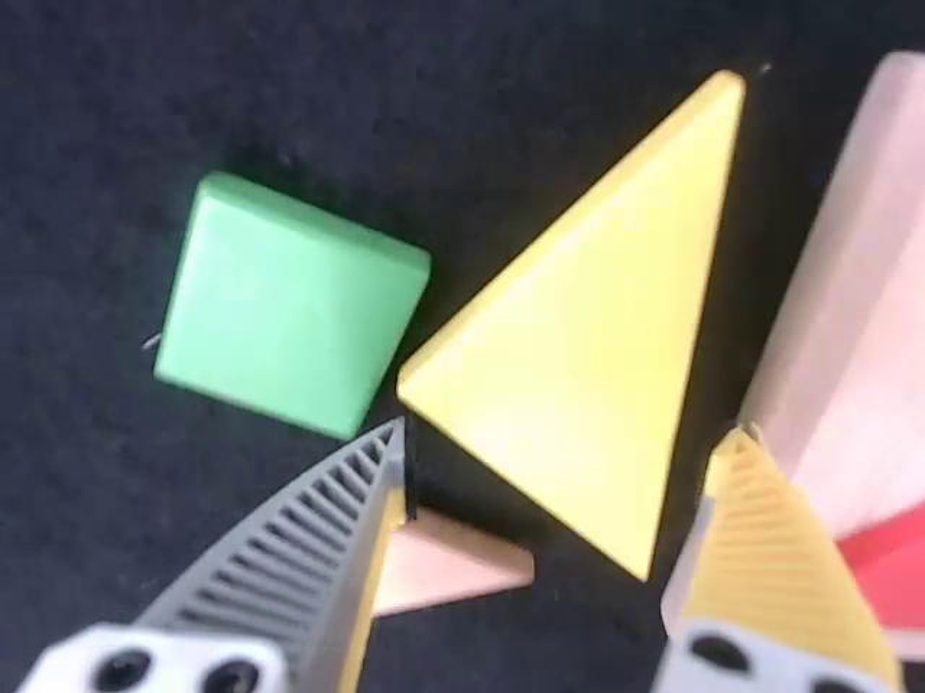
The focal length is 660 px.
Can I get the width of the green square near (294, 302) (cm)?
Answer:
3.5 centimetres
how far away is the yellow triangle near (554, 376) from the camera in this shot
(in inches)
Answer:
4.4 inches
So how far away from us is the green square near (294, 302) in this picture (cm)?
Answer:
10.1 centimetres
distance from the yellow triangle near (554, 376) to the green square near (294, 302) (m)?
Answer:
0.044 metres
